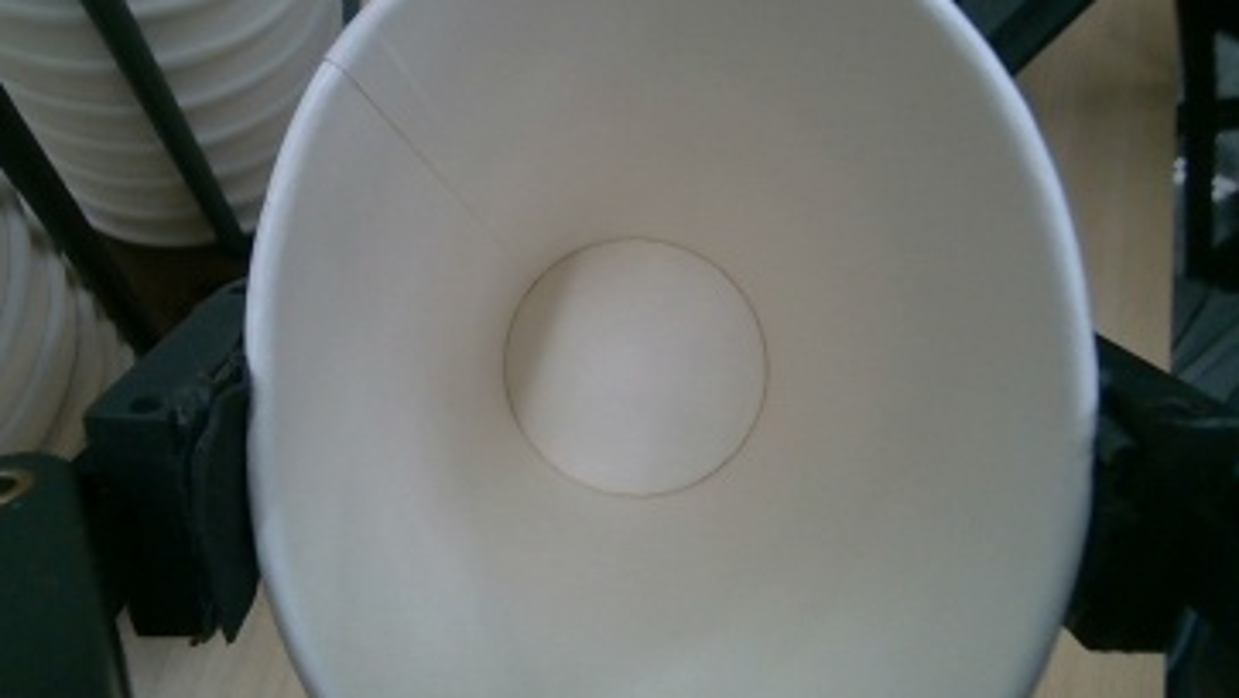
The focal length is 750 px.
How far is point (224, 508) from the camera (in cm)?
7.2
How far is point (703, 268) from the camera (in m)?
0.140
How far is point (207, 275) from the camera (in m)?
0.203
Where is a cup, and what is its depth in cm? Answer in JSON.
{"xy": [645, 350], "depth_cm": 14.9}
